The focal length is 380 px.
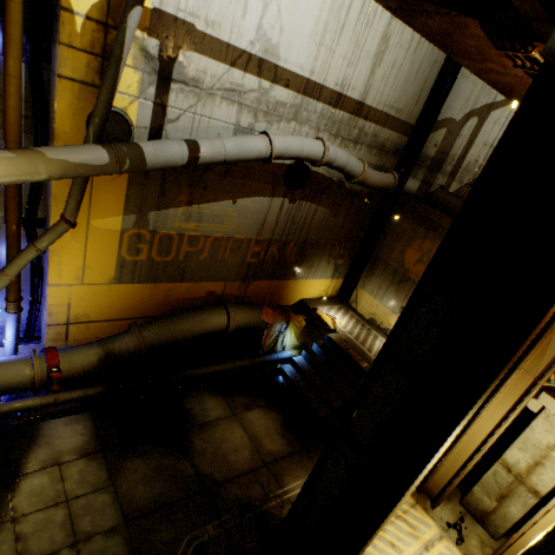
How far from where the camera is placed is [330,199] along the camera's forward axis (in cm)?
1137

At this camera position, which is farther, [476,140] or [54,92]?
[476,140]

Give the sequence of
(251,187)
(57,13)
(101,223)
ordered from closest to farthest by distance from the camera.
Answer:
1. (57,13)
2. (101,223)
3. (251,187)

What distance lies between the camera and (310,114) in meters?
9.46

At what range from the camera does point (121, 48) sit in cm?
630

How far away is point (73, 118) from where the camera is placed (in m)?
6.83

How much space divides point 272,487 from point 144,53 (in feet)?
28.4

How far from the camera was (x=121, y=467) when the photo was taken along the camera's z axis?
278 inches

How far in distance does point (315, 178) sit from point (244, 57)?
3630 mm

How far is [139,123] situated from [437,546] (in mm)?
10549

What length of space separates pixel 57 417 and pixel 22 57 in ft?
21.1

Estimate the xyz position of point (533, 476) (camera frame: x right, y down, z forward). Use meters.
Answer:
(5.39, 4.20, 7.62)

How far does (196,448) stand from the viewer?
7.94 meters

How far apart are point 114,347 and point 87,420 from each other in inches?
62.9

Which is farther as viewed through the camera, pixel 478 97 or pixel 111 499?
pixel 478 97

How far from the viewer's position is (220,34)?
24.4 ft

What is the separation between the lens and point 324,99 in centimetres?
946

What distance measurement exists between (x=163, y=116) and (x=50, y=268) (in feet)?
12.7

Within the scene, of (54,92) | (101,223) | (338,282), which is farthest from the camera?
(338,282)

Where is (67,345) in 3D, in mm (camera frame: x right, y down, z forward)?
(-5004, 1650, 9016)

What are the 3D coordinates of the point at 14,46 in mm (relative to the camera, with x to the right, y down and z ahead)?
(-3971, -3476, 5997)

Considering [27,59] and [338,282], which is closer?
[27,59]

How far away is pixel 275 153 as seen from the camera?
312 inches
